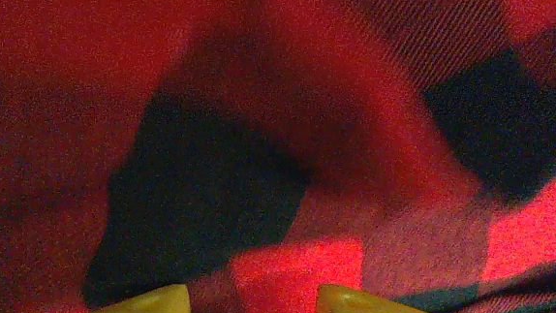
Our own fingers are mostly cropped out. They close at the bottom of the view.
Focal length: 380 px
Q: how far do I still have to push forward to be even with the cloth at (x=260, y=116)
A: 0.4 in.
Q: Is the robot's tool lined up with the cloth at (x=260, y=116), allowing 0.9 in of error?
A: No.
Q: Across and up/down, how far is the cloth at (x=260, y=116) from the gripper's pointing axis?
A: Right 0.1 in, then up 1.8 in.
